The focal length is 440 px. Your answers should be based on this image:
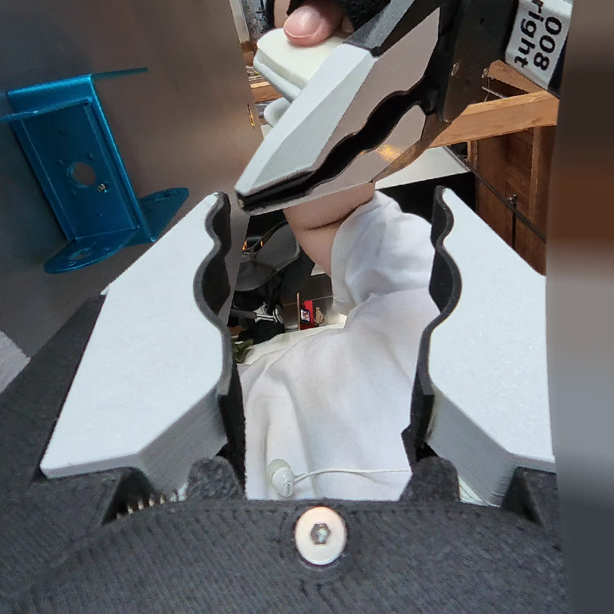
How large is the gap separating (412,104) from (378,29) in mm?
44

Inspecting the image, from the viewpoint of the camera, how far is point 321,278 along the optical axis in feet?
9.361

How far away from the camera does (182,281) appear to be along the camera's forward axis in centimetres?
9.7

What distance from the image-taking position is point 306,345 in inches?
13.37

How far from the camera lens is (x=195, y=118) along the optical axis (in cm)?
30.9

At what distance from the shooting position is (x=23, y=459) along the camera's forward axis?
0.228ft

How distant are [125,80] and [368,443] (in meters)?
0.232

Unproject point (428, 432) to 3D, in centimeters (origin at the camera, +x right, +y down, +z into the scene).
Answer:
(2.1, 2.0, 7.8)

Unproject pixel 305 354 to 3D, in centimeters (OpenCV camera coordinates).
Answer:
(0.1, 3.1, 32.8)

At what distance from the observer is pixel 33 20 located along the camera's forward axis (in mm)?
138

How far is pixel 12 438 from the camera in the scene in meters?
0.072

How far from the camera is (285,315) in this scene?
10.295 ft

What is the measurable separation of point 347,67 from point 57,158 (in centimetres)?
9.7

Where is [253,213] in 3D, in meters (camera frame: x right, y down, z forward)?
(-0.018, -0.034, 0.152)

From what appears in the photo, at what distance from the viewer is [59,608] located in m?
0.053
